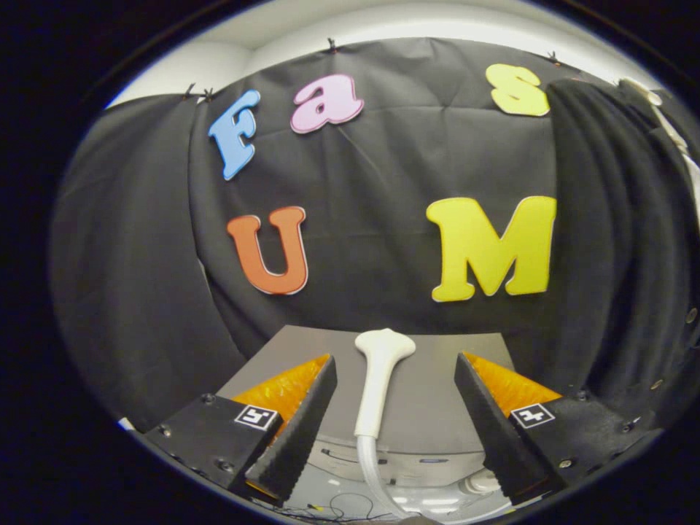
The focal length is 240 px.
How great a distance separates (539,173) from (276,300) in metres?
0.939

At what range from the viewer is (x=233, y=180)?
0.648m

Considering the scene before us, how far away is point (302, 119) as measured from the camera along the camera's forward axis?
542 mm

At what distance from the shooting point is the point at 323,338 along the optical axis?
52.7cm

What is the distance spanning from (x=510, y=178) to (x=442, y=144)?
0.204 m

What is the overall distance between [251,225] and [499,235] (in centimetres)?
72.1

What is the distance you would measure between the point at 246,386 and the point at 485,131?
0.859 metres

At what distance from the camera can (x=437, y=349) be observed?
41.9 cm

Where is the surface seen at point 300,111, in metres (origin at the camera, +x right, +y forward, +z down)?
(-0.177, 0.533, -0.497)

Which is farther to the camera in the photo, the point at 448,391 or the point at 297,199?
the point at 297,199

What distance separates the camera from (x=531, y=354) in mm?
543

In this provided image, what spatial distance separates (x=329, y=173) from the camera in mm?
593

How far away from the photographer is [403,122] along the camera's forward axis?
494mm

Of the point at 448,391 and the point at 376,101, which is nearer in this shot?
the point at 448,391

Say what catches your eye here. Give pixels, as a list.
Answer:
- black garment [619,248]
- white hose fitting [483,482]

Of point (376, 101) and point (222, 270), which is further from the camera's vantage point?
point (222, 270)

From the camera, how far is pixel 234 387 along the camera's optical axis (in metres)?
0.344

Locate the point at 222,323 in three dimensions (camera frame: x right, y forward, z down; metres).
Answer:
(-0.511, 0.789, 0.260)
